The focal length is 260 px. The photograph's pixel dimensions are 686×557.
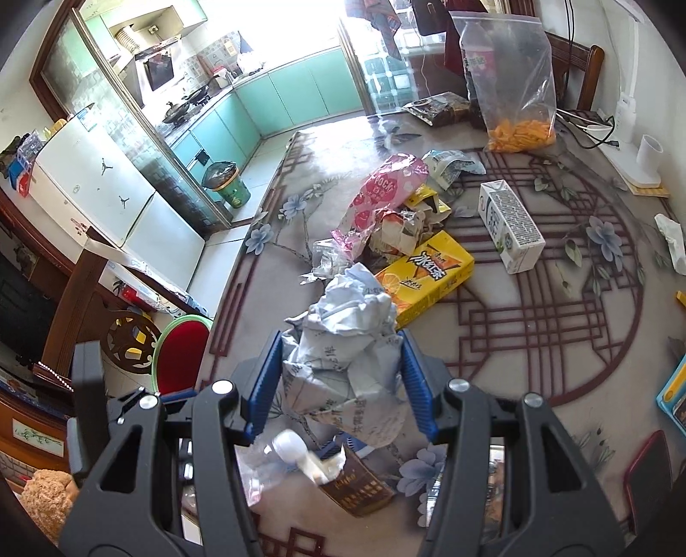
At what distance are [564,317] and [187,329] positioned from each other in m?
0.709

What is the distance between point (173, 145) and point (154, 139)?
384 millimetres

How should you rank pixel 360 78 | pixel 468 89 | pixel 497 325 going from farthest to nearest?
pixel 360 78, pixel 468 89, pixel 497 325

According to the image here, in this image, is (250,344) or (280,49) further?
(280,49)

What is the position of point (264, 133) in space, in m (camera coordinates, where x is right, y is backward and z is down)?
(-0.874, -2.621, -1.527)

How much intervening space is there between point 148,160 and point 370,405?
2.015 metres

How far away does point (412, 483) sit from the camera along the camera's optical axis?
187 millimetres

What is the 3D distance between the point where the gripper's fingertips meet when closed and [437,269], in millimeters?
174

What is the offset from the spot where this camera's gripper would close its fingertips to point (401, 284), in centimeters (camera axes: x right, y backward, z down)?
(6.2, -14.3, -2.0)

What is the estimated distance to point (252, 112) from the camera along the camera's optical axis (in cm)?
237.1

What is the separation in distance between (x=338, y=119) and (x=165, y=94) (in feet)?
6.018

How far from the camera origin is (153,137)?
117.1 cm

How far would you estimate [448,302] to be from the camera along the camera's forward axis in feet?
0.924

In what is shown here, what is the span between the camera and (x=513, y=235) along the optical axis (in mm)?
238

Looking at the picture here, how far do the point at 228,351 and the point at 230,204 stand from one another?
6.160 feet

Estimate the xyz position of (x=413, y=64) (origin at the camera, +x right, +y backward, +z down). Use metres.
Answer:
(0.290, -0.805, -0.828)

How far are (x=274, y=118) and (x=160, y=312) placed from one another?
7.229ft

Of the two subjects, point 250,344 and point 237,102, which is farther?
point 237,102

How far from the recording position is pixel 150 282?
23.25 inches

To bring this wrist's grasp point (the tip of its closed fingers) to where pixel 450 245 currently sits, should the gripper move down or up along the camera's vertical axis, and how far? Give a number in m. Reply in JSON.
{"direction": "up", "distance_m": 0.062}

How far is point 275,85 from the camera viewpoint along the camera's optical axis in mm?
2089

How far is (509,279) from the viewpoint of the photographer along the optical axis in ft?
0.877

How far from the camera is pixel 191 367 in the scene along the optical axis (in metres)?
0.584

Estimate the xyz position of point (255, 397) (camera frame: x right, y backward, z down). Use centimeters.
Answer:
(-2.8, -7.4, 4.1)

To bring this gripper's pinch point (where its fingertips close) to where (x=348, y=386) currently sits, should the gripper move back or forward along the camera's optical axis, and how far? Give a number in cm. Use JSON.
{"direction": "back", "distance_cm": 3.2}

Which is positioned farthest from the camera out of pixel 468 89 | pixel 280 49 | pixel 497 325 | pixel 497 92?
pixel 280 49
